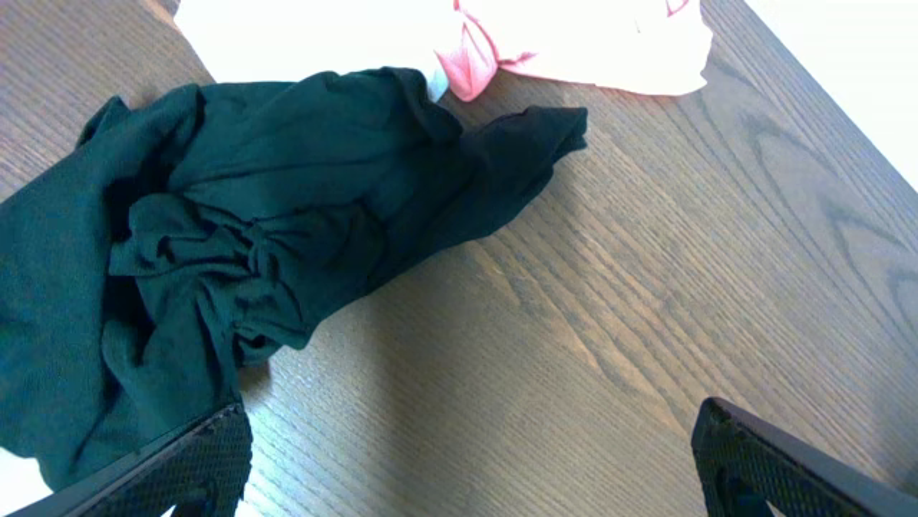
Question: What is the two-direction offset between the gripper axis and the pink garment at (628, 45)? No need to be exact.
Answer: 12 centimetres to the right, 6 centimetres up.

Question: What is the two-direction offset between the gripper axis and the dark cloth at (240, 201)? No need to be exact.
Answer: 9 centimetres to the left, 1 centimetre up.

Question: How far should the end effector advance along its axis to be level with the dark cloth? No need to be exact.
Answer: 12 centimetres.

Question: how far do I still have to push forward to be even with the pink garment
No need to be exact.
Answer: 30 centimetres.

